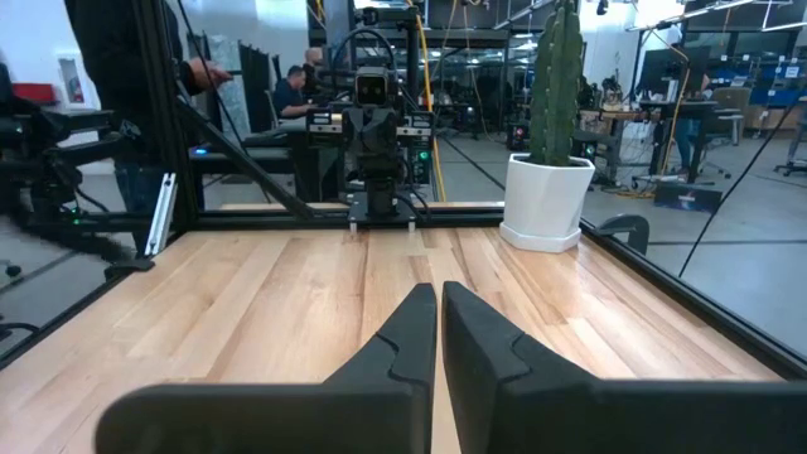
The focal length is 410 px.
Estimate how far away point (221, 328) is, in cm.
44.9
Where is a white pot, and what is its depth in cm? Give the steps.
Pixel: (545, 193)
Endpoints: (541, 250), (551, 167)
Span in the image = √((551 - 541)² + (250 - 167)²) = 84 px
Physical span ≈ 13.4 cm
Depth = focal length × physical span / span in the image = 410 × 13.4 / 84 = 65.4 cm
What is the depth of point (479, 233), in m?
0.742
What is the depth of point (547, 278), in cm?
57.0
